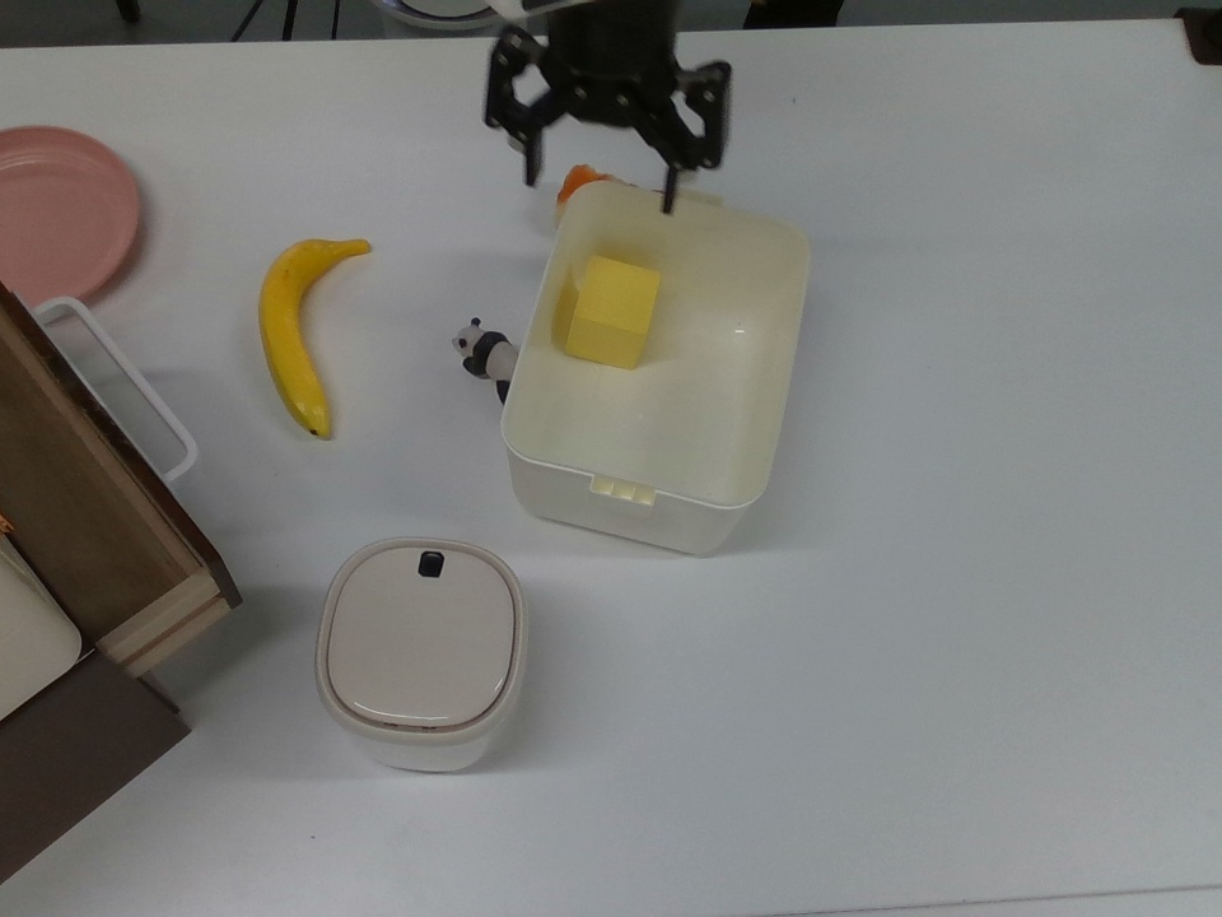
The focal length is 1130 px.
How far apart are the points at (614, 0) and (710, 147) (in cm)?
11.6
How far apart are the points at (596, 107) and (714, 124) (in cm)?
7.2
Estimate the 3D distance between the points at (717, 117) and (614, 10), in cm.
9.8
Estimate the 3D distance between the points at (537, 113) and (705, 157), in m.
0.105
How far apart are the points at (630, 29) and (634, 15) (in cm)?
0.8
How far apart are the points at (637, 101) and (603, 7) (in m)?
0.077
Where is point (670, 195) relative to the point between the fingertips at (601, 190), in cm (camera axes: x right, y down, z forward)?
4.2, 1.0, -2.7
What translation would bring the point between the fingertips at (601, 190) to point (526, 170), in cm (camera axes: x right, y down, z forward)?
-4.9, -1.1, -0.9
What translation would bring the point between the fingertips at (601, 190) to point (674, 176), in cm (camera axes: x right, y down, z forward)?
4.3, 0.1, -4.0
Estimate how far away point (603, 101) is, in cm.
67.6
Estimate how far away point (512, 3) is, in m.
0.563
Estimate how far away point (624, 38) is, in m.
0.613
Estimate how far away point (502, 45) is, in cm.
66.9
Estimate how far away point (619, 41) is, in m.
0.613
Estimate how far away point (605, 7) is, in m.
0.596
